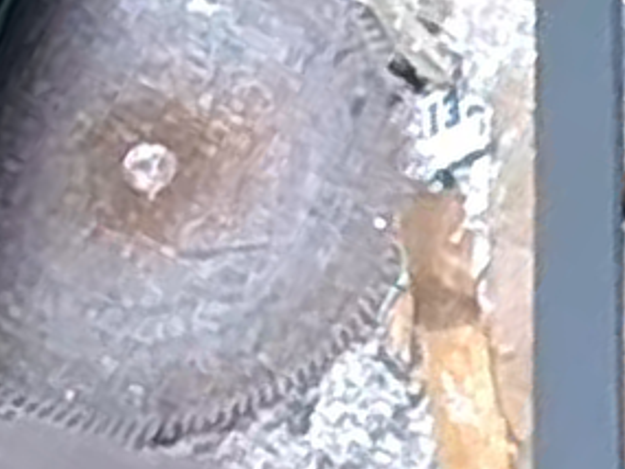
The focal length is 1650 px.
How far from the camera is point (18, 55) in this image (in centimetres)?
79.5

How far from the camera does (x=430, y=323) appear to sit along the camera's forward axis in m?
0.74

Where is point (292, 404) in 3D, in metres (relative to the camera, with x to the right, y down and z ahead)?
(-0.009, 0.077, 0.744)

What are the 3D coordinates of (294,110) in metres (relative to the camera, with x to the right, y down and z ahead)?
(-0.008, -0.057, 0.769)

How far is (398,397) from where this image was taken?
2.417 ft

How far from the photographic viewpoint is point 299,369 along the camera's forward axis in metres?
0.75

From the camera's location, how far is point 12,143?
0.79 m

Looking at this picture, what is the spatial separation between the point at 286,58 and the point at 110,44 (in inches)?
3.28

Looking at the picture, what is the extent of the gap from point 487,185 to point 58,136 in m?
0.20

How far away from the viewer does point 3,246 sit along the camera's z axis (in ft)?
2.53

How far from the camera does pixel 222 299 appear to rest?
2.478 feet

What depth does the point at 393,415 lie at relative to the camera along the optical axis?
735 mm

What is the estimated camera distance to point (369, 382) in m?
0.74

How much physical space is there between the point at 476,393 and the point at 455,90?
0.14 meters

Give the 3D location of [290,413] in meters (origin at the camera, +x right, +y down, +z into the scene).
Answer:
(-0.010, 0.081, 0.743)

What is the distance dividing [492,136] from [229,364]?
159 mm
